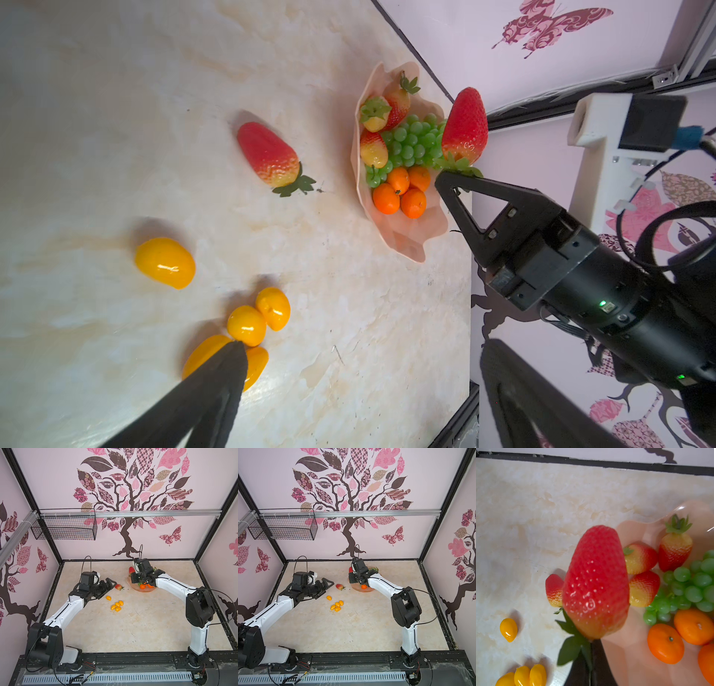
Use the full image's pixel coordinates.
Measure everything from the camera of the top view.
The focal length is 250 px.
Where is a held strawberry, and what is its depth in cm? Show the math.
Location: (466, 125)
Edges: (459, 158), (479, 93)
Size in pixels = sqrt((479 - 459)^2 + (158 - 93)^2) = 68 px
Physical size ≈ 5.5 cm
Distance from the camera = focal length * physical size / size in pixels = 250 * 5.5 / 68 = 20.2 cm
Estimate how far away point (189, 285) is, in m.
0.192
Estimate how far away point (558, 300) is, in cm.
18.4
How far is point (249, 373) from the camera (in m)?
0.204
